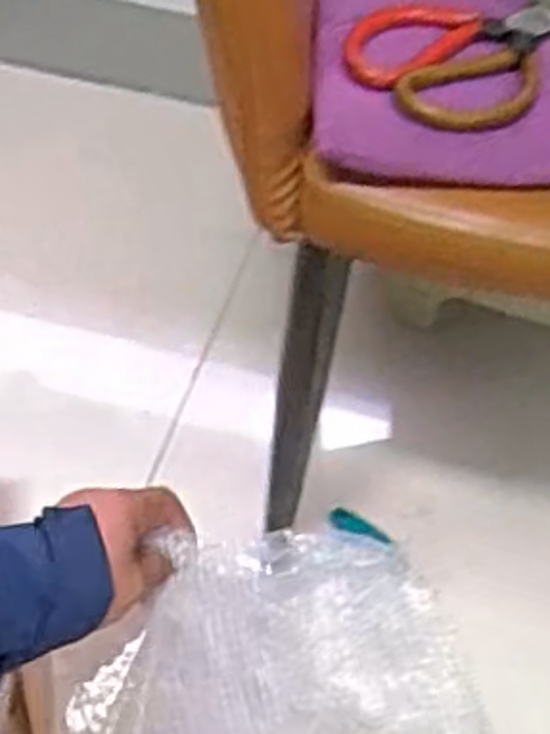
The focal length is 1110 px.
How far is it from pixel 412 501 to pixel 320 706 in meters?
0.25

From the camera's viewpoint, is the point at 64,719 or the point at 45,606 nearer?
the point at 45,606

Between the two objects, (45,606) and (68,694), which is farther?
(68,694)

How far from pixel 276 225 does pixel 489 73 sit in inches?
5.84

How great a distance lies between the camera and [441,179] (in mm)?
616

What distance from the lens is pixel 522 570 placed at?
0.96 metres

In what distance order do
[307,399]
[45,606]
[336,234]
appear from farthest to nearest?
[307,399], [336,234], [45,606]

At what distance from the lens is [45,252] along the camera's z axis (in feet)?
4.28

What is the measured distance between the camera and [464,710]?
33.61 inches

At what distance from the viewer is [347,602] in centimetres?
88.1

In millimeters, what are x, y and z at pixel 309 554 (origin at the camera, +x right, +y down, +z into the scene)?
(28, 150, 880)

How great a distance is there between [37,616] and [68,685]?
0.12 metres

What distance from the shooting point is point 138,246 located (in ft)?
4.27

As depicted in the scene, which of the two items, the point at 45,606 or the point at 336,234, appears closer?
the point at 45,606

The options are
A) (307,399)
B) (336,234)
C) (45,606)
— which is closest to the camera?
(45,606)

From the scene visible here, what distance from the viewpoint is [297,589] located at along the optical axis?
869 millimetres

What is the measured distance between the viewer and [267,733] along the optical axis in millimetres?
788

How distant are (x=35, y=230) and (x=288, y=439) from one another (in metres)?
0.60

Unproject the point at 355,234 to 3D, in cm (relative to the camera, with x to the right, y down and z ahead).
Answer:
(4.7, -7.6, 65.0)

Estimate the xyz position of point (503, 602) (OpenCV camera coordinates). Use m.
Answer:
(0.195, 0.202, 0.937)

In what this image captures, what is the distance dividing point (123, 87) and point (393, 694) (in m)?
0.82

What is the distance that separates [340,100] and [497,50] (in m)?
0.10

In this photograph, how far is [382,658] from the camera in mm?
865
